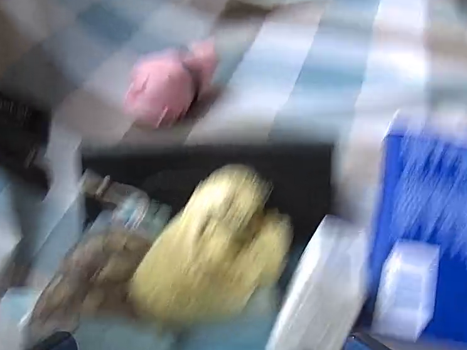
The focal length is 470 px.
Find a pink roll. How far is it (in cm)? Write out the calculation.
Position in the image: (167, 86)
Edge pixels: (123, 100), (211, 76)
Apparent size = √((211 - 123)² + (100 - 76)²) = 91 px
Actual size ≈ 7.9 cm
Distance from the camera = focal length · actual size / apparent size = 470 · 7.9 / 91 = 40.8 cm
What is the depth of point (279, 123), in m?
0.37
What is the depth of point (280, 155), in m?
0.27
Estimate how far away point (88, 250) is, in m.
0.23
